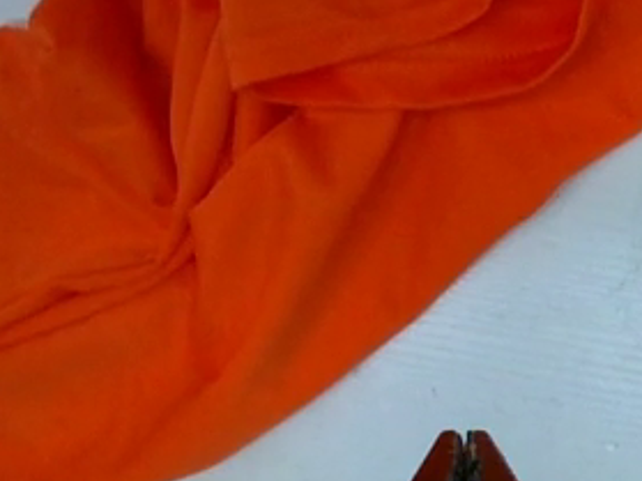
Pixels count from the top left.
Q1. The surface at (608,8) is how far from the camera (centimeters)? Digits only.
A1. 28

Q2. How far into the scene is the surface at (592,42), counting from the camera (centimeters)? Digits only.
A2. 28

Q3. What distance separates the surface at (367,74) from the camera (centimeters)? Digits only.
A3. 30

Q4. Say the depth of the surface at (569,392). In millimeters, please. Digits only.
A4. 319

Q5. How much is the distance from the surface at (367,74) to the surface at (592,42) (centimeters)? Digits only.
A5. 7

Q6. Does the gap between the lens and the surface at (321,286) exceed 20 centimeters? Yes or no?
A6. Yes.

